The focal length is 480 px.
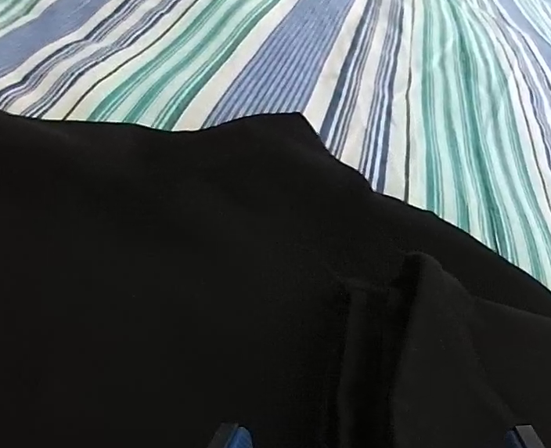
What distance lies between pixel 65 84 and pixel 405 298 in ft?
0.762

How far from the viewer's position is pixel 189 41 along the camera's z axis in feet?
1.087

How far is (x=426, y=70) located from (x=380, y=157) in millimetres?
169

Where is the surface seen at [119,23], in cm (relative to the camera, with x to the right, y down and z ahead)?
(-12.6, -15.7, 33.9)

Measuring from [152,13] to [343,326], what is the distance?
11.95 inches

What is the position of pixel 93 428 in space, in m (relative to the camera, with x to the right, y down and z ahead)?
(-0.057, 0.057, 0.128)

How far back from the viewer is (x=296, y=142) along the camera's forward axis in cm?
23.0

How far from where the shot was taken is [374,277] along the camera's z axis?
19.1 centimetres

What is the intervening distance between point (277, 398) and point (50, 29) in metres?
0.322

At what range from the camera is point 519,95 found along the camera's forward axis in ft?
1.372

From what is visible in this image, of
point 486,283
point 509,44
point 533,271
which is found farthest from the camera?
point 509,44

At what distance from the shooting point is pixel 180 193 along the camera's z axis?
0.203 m

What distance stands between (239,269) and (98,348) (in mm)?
60

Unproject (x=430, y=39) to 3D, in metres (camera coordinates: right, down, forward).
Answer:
(0.149, -0.197, 0.459)

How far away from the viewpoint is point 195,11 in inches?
14.41

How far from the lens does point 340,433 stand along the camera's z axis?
0.139 metres

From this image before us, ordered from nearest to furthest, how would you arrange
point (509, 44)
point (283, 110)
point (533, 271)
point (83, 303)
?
point (83, 303) → point (533, 271) → point (283, 110) → point (509, 44)

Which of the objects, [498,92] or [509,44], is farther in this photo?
[509,44]

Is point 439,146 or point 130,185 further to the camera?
point 439,146

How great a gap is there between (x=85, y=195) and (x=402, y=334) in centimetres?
13.8

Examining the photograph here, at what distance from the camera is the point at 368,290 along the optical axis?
0.600 ft

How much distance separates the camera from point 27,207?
181mm

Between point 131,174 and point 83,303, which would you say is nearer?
point 83,303
